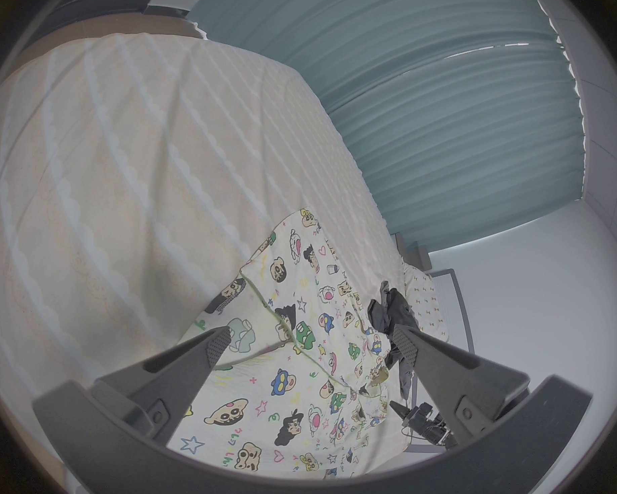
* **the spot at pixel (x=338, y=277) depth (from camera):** 433 millimetres.
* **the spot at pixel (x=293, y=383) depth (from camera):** 230 millimetres.
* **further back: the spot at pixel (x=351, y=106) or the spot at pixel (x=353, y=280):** The spot at pixel (x=351, y=106).
